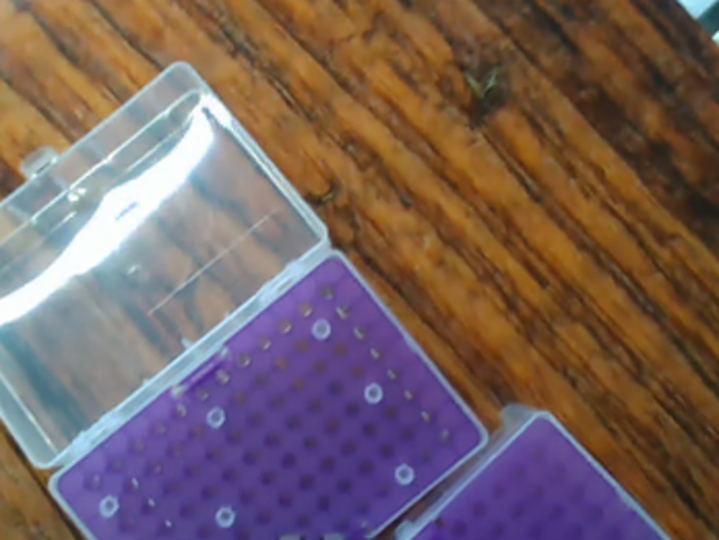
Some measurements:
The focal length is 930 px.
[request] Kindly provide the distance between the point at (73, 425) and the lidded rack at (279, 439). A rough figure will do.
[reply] 89 millimeters
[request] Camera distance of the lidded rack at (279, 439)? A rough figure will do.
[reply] 303 millimeters
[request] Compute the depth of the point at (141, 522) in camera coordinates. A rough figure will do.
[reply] 300 millimeters
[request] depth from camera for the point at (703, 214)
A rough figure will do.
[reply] 360 millimeters
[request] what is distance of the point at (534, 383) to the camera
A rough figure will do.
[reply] 354 millimeters
